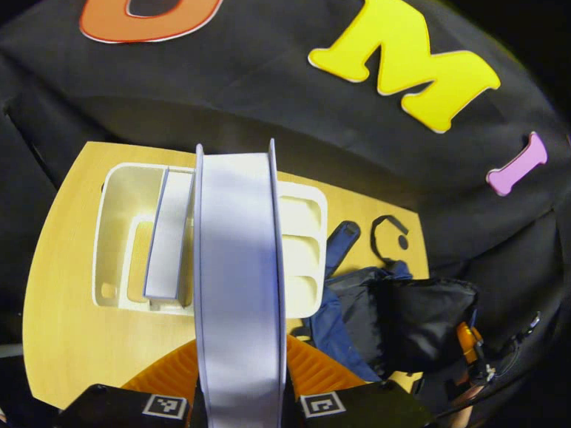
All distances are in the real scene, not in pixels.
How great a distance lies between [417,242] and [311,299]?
1.883ft

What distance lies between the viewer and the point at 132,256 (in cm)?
35.6

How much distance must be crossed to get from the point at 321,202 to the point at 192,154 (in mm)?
346

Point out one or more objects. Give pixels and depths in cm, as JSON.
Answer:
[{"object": "white bookshelf", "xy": [121, 219], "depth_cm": 32.9}, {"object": "light wooden table", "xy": [84, 338], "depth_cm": 24.2}, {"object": "blue-and-black schoolbag", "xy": [402, 316], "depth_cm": 43.7}]

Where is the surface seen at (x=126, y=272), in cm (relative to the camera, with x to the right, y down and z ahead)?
(-28.4, 11.5, 33.7)

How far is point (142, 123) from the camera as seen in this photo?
1.326 ft

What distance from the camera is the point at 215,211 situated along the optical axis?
10.3cm

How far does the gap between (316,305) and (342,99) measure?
40.1cm

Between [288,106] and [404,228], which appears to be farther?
[404,228]

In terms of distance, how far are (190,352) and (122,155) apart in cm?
53.7

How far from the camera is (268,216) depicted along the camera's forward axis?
0.107 meters

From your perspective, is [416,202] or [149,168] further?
[416,202]

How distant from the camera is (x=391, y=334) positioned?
0.456 metres

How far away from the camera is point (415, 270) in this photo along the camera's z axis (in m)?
0.665

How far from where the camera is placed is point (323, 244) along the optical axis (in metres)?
0.351

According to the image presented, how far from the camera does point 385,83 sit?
324mm

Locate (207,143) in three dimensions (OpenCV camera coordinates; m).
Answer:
(-0.168, -0.185, 0.484)

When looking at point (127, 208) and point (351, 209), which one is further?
point (351, 209)
